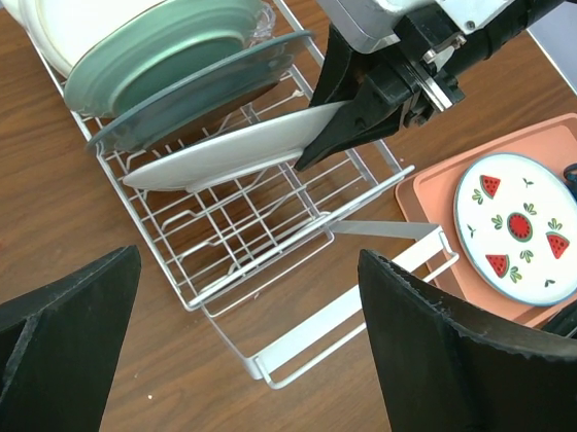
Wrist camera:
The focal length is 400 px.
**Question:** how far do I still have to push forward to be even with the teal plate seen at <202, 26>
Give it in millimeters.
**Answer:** 214

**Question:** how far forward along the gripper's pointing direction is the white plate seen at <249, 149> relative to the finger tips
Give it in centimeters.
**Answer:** 10.2

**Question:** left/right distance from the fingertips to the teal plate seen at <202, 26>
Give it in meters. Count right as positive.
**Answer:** -0.041

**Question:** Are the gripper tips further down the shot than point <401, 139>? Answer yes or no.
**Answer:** Yes

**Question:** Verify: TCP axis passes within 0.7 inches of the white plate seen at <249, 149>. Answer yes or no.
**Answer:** No

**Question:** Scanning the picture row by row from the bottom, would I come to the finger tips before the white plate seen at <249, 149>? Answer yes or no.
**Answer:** Yes

